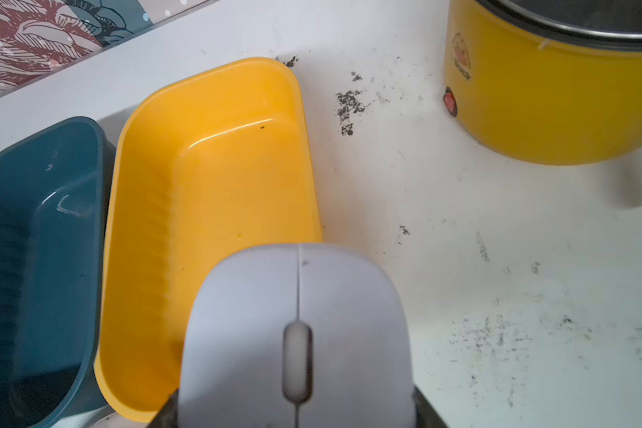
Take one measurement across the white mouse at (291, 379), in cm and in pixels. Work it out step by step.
True span ≈ 5.4 cm
Opposite edges: (180, 380), (412, 379)
Apparent span = √((412 − 180)² + (380 − 379)²) = 232 px
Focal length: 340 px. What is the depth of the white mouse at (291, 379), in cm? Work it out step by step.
Distance = focal length × true span / apparent span = 340 × 5.4 / 232 = 7.9 cm
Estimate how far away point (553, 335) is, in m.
0.212
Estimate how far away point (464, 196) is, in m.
0.258
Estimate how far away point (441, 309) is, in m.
0.235
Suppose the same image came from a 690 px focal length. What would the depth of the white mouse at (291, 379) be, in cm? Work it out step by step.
Distance = focal length × true span / apparent span = 690 × 5.4 / 232 = 16.1 cm
